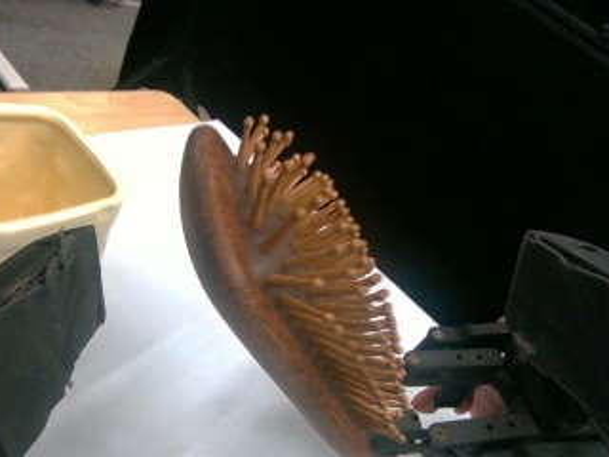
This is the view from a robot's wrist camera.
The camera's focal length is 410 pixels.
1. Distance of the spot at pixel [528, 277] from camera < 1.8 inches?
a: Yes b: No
b
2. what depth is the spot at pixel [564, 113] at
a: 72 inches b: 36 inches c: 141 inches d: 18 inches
b
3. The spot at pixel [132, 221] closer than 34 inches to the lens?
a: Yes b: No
a
